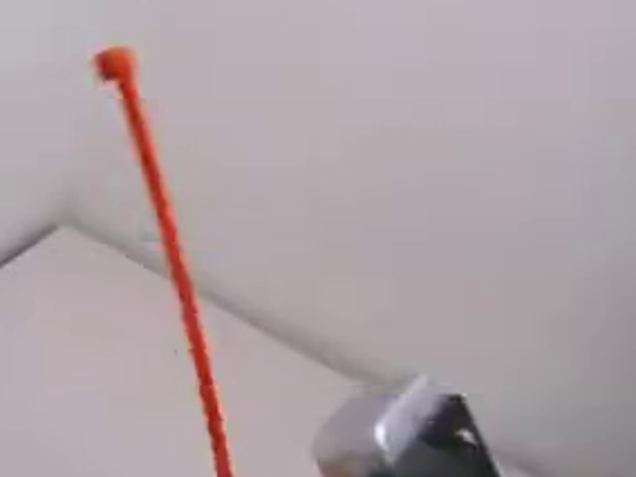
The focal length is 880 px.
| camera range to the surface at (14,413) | 30 in |
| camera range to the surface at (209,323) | 40 in |
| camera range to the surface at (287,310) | 41 in |
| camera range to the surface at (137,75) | 39 in |
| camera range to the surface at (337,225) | 39 in |
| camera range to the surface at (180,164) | 40 in |
